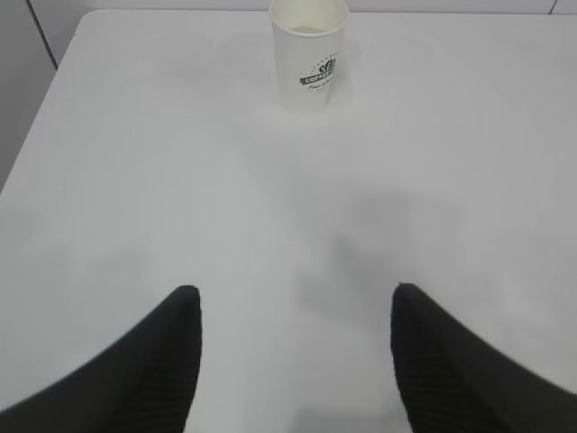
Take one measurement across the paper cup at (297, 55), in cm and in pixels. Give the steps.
Physical span ≈ 6.9 cm
Edges: (275, 55), (339, 55)
Span in pixels = 339 - 275 = 64 px
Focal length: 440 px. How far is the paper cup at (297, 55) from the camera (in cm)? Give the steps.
Depth = focal length × physical span / span in pixels = 440 × 6.9 / 64 = 47.4 cm
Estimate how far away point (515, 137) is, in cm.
53.0
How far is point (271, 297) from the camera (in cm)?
39.1
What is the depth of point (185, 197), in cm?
45.9
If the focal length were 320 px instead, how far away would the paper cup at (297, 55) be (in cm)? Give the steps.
Depth = focal length × physical span / span in pixels = 320 × 6.9 / 64 = 34.5 cm
